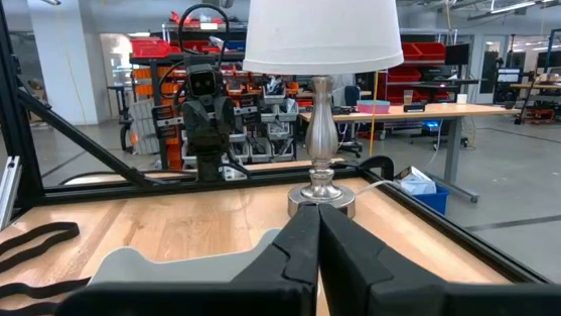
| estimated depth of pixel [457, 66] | 3.36 m |
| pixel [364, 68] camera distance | 0.41 m |
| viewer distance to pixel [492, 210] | 2.13 m |
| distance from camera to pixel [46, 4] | 4.21 m |
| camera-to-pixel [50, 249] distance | 0.47 m |
